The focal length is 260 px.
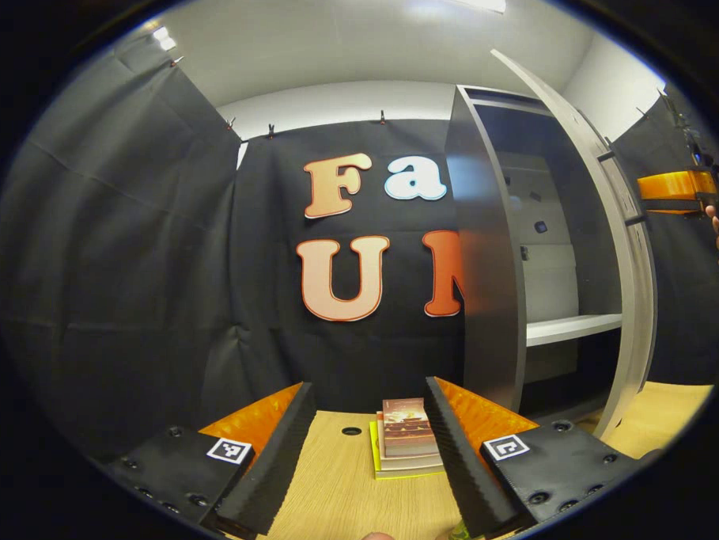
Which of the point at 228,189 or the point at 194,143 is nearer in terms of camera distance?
the point at 194,143

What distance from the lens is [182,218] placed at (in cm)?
62.8

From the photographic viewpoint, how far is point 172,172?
55.9 cm

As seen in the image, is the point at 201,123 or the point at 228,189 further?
the point at 228,189

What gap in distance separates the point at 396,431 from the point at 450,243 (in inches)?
24.37

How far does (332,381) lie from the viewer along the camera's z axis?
0.77 meters

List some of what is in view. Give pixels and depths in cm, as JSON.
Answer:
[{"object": "cabinet", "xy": [490, 249], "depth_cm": 44.4}]

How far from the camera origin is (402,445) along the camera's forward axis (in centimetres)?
34.5

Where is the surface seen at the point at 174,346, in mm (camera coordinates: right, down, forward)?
(-514, 240, 531)

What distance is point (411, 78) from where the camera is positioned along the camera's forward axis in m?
1.40

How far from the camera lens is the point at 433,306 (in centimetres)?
73.0

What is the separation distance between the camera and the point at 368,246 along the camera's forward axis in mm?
818

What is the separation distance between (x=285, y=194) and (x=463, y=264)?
735 millimetres

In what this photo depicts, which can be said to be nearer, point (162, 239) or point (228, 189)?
point (162, 239)

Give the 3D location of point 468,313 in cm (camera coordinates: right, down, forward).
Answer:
(27.5, 12.7, 58.8)

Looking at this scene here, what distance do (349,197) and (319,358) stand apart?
0.66 m

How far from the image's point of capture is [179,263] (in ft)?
2.01

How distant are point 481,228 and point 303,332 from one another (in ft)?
2.15
